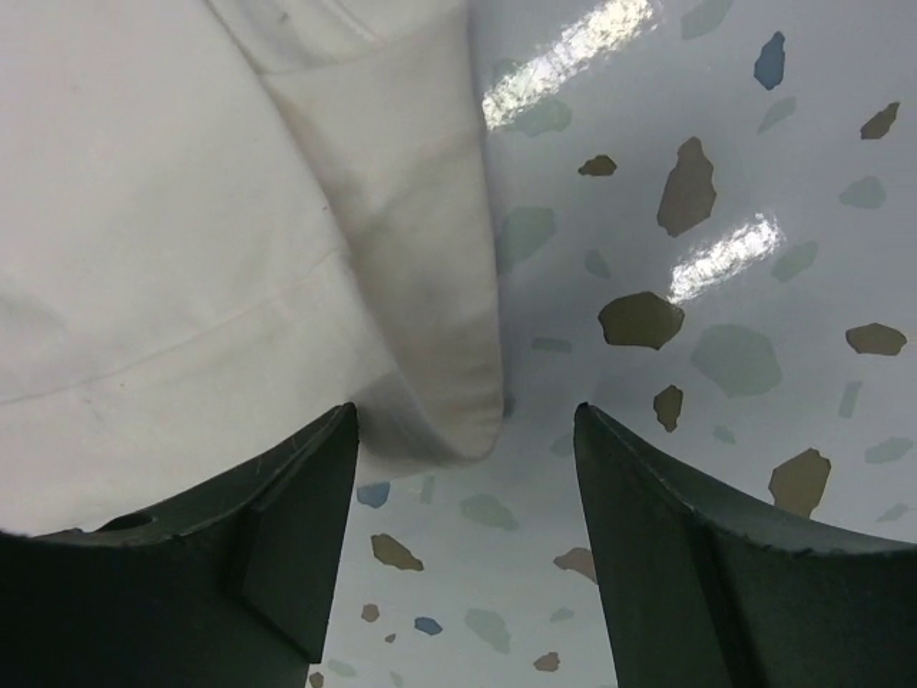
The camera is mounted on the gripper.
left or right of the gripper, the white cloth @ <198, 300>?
Left.
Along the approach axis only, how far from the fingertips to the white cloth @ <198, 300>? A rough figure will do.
Roughly 3 cm.
